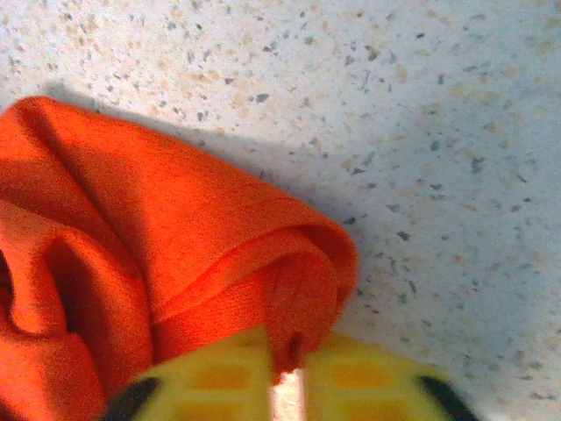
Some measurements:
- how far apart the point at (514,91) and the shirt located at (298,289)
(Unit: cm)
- 6.5 centimetres.
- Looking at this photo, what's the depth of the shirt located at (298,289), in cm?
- 8.5 centimetres.
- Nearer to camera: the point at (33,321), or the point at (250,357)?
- The point at (250,357).
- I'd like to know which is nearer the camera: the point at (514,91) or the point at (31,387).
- The point at (514,91).
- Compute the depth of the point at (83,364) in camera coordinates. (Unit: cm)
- 9.8 centimetres.
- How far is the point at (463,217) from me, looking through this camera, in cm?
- 8.0 centimetres.
